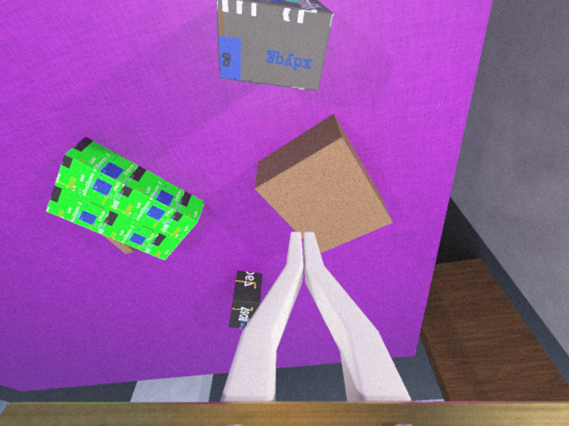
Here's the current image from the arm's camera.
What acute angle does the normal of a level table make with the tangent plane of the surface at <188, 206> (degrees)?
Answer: 0°
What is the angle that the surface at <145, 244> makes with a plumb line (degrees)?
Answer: 90°
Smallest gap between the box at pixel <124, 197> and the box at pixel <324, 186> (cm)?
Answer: 9.4cm
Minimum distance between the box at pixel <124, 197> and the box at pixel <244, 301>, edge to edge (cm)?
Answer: 11.4cm
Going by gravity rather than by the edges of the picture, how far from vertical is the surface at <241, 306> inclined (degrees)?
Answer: 90°
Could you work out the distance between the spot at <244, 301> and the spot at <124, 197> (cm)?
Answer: 22.3cm
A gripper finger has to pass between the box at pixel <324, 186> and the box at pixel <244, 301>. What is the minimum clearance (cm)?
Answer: 13.8cm
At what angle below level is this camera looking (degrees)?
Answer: 48°
